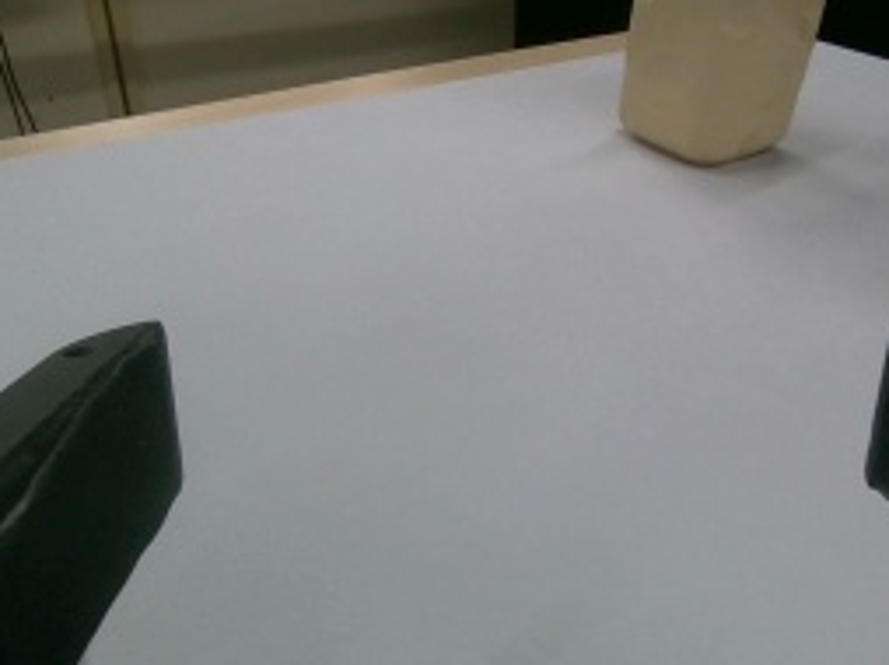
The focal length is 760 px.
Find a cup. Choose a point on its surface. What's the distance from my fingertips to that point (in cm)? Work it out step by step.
Where the fingertips would meet: at (513, 352), depth ≈ 11.4 cm
Cup: at (722, 47), depth ≈ 38.4 cm
Ahead = object depth - fingertip depth = 38.4 - 11.4 = 27.0 cm
Right of the fingertips ≈ 12.9 cm
Down from the fingertips ≈ -13.7 cm
Straight-line distance = √(ahead² + right² + down²) = √(27.0² + 12.9² + (-13.7)²) = 32.9 cm
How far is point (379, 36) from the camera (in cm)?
168.3
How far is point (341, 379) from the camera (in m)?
0.261
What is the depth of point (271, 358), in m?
0.270
